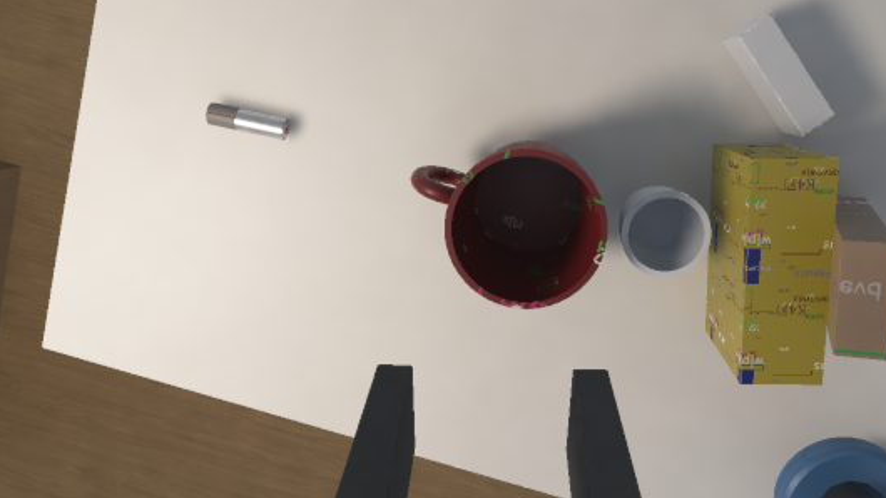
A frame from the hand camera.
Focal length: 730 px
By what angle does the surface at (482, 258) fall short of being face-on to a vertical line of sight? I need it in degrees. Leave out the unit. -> 88
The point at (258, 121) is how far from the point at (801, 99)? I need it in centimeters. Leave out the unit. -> 32.9
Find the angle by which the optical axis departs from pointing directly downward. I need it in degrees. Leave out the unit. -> 15
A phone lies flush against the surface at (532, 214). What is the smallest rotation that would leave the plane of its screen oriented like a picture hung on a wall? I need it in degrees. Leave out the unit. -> 90
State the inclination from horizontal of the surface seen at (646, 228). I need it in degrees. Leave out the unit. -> 0
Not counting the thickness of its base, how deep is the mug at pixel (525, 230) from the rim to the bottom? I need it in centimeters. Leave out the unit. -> 10.0
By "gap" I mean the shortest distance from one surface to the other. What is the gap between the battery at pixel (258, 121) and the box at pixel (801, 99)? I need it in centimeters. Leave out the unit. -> 27.7
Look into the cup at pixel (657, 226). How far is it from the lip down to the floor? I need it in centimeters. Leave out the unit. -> 4.6
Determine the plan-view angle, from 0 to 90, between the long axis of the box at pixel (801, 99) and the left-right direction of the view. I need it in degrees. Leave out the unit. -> 53
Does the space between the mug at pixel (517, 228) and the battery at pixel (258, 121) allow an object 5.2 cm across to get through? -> yes
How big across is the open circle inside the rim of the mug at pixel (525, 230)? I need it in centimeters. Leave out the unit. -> 7.7
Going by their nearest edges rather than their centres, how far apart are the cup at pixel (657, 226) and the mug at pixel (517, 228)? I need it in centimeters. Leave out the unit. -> 1.5
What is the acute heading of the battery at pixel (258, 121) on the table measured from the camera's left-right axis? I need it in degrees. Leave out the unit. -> 11
